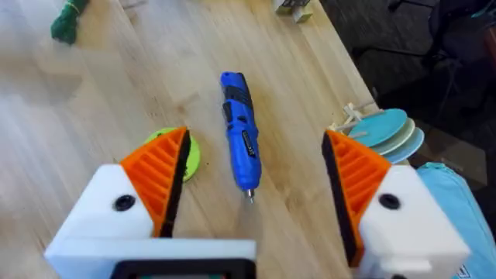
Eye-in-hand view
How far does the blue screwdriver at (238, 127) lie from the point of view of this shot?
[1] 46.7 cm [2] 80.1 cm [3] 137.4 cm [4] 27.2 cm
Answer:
1
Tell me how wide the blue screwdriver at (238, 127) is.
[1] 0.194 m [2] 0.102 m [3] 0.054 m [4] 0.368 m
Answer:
3
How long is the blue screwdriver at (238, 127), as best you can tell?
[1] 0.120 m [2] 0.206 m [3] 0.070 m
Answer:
2
